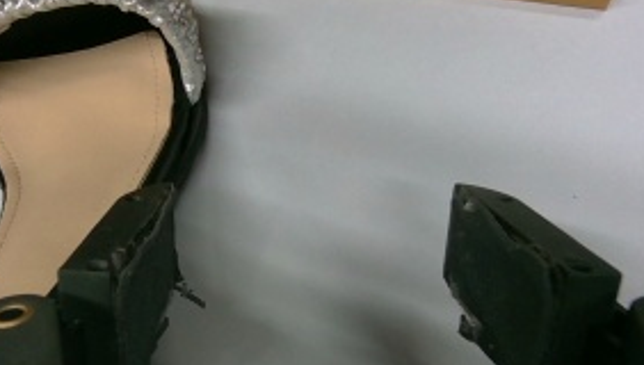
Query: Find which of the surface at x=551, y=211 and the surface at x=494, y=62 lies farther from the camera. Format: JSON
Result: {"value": "surface at x=494, y=62"}
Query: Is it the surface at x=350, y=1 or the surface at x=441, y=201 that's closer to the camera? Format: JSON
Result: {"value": "surface at x=441, y=201"}
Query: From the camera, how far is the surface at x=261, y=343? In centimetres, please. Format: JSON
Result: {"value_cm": 14}
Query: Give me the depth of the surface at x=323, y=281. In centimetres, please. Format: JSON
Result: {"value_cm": 14}
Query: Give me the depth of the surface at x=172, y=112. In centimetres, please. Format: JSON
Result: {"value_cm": 15}
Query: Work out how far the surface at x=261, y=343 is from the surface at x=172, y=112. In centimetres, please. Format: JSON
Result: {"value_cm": 8}
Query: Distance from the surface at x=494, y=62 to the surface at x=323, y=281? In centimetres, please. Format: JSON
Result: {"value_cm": 9}
